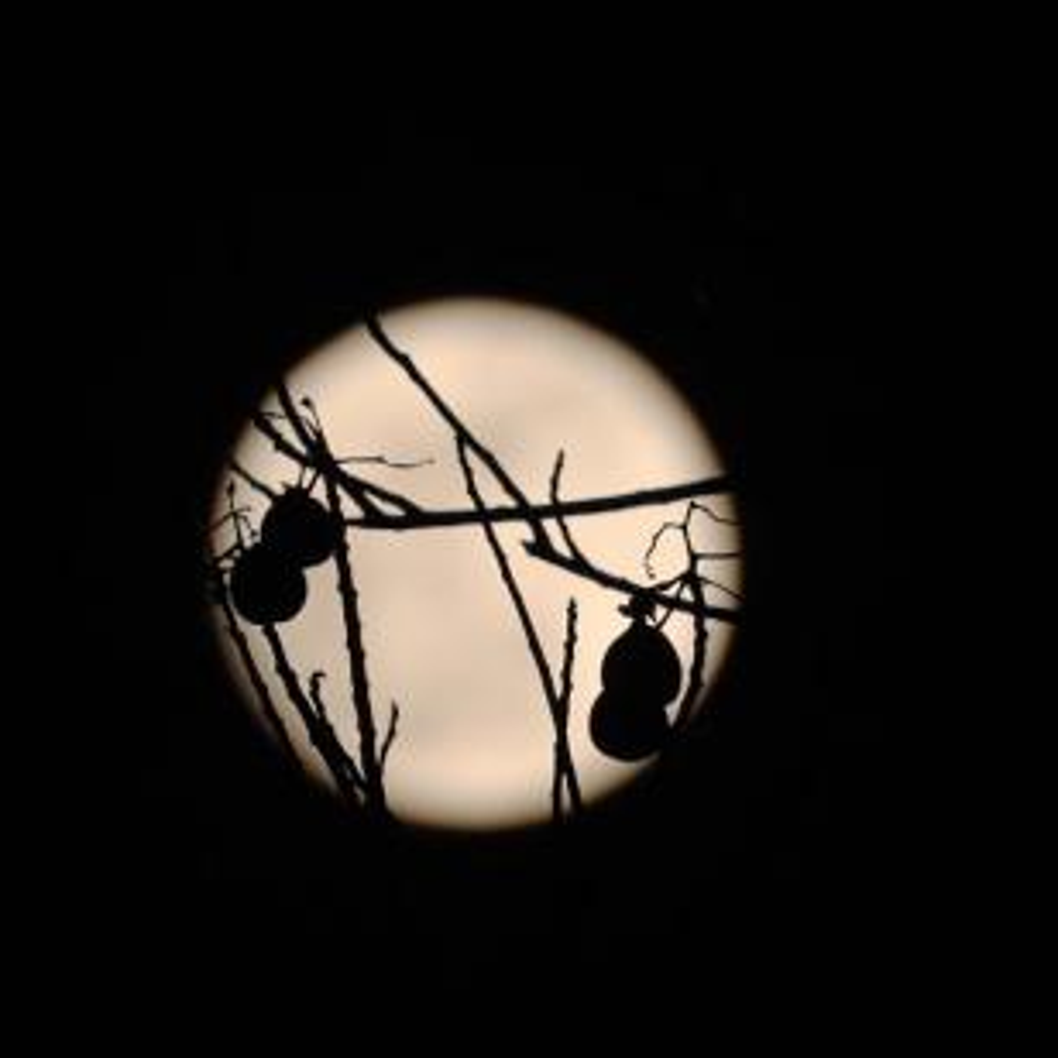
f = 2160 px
Q: Tell me the distance from the viewpoint to the bare branch at (544, 510). Give it in inches. Round it.
A: 38 in
